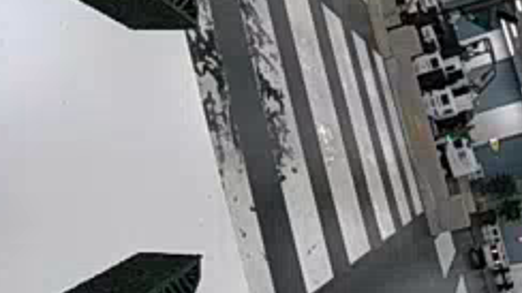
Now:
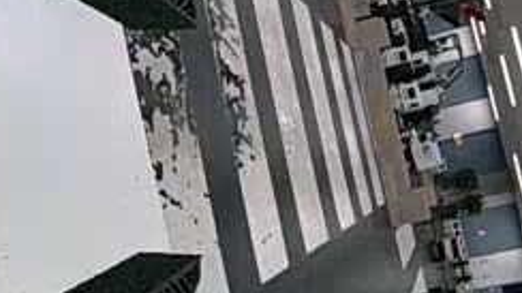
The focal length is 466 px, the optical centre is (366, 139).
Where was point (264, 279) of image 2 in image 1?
[310, 290]
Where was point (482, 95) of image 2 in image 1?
[516, 98]
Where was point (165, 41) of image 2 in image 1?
[209, 60]
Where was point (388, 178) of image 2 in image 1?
[425, 186]
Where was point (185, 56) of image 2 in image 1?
[227, 74]
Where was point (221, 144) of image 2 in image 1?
[264, 158]
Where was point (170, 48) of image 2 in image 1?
[213, 66]
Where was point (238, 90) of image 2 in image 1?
[278, 105]
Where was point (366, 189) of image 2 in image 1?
[405, 197]
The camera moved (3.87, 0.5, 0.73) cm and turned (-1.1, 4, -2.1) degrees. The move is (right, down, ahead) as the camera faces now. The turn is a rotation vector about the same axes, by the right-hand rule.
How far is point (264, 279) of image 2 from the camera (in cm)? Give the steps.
In image 1: (310, 290)
Lens distortion: small
Without the rotation = (310, 290) rotated by (1.1, -4, 2.1) degrees = (272, 279)
Shift in x = 272 − 264 = 8 px, too small to triangulate
Depth ≈ 245.7 cm
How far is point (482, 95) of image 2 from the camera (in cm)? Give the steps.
In image 1: (516, 98)
Lens distortion: small
Without the rotation = (516, 98) rotated by (1.1, -4, 2.1) degrees = (483, 95)
Shift in x = 483 − 482 = 1 px, too small to triangulate
Depth ≈ 1453.1 cm
